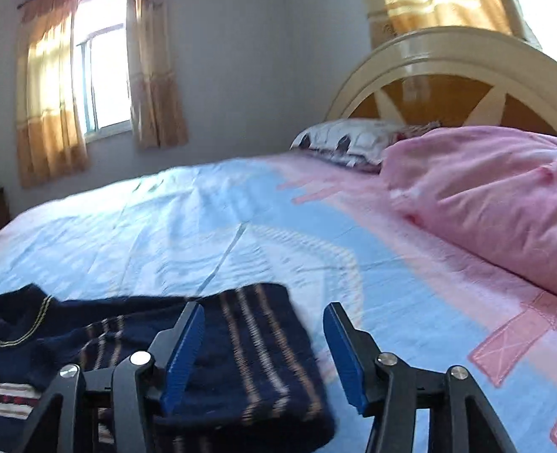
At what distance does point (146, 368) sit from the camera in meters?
0.060

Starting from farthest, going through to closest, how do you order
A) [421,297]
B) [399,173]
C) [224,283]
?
[399,173] > [224,283] > [421,297]

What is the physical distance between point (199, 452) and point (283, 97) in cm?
226.0

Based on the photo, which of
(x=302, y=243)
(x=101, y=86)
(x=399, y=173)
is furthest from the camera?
(x=101, y=86)

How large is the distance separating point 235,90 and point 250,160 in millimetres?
1210

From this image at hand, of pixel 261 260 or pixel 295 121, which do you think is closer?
pixel 261 260

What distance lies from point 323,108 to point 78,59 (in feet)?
6.627

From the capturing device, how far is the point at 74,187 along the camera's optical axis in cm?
158.6

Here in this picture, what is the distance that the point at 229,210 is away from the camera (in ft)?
1.646

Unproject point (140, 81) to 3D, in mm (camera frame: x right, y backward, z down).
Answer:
(-984, -1486, -1089)

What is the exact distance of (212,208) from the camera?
0.521m

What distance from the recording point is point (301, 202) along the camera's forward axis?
0.504 metres

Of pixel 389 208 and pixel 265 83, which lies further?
pixel 265 83

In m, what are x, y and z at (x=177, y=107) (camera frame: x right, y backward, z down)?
(-0.747, -1.708, -0.915)

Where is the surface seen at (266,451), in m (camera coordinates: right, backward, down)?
(-0.004, -0.095, 0.115)

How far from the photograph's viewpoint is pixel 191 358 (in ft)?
0.267

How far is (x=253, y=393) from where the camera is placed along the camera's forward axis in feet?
0.401

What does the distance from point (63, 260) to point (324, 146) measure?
87.6 cm

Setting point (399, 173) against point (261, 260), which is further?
point (399, 173)

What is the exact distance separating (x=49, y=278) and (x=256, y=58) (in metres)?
2.131

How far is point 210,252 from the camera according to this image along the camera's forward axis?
0.353 metres

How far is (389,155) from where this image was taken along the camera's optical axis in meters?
0.436

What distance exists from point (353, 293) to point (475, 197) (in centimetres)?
23.4
